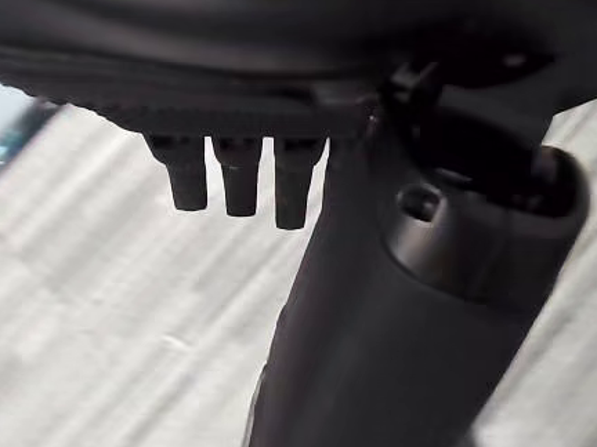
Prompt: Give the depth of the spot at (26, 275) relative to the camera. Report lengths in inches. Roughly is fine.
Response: 27 in

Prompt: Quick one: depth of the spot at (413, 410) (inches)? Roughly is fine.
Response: 3 in

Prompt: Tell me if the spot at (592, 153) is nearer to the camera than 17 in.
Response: No

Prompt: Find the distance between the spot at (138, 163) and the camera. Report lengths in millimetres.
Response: 695 mm

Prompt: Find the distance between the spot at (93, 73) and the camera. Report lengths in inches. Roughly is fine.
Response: 2 in

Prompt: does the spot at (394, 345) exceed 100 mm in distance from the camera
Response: No

